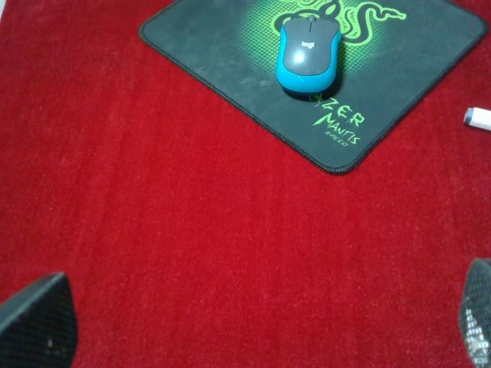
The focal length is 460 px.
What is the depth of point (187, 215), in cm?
38.3
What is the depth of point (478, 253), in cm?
35.8
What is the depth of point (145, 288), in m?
0.354
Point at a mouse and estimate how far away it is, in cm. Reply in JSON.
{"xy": [307, 52], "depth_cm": 41.8}
